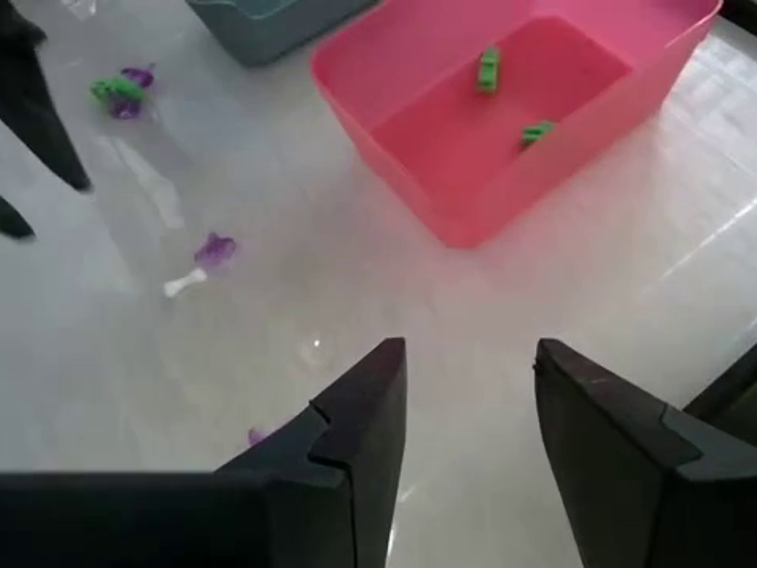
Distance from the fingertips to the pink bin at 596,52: 29 cm.
